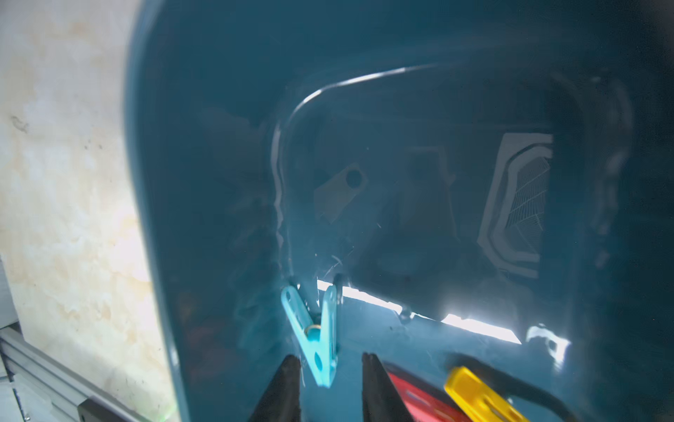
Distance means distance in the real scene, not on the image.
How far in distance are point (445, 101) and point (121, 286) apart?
28.5cm

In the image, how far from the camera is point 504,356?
0.11 meters

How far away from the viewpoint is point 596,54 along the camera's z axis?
7.3 centimetres

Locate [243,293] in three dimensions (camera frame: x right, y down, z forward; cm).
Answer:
(-4.2, 3.3, 11.2)

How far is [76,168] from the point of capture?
0.658ft

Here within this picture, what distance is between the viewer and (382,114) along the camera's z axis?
101mm

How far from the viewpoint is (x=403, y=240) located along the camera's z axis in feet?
0.36

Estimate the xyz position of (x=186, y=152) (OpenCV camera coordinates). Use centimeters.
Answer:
(-4.9, -2.1, 8.0)

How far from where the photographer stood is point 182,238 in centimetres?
8.3

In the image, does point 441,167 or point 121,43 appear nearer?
point 441,167

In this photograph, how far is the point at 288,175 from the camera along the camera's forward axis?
0.402 feet

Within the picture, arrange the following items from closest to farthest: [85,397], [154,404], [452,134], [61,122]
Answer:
[452,134], [61,122], [154,404], [85,397]

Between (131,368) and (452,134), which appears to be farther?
(131,368)

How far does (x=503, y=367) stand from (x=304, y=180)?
0.12 m

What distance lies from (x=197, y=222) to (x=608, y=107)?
0.473 feet

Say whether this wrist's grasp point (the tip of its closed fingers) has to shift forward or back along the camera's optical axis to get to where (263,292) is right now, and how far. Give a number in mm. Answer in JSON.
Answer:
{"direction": "forward", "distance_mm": 28}

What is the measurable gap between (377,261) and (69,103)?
261 millimetres

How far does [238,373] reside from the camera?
110mm

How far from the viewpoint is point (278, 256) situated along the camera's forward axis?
13.1 centimetres

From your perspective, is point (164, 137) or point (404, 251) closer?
point (164, 137)

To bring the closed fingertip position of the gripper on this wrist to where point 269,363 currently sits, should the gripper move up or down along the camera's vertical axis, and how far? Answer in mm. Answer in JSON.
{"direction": "down", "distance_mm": 23}

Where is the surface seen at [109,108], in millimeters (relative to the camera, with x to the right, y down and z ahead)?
(-161, -75, 171)

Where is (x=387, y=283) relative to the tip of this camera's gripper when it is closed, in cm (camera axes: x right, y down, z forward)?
(2.7, -2.1, 2.4)

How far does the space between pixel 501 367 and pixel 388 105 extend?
120 millimetres

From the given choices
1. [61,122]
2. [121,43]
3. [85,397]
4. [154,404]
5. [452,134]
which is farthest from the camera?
[85,397]

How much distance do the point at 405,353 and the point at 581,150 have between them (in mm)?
108

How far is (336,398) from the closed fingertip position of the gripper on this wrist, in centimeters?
7.4
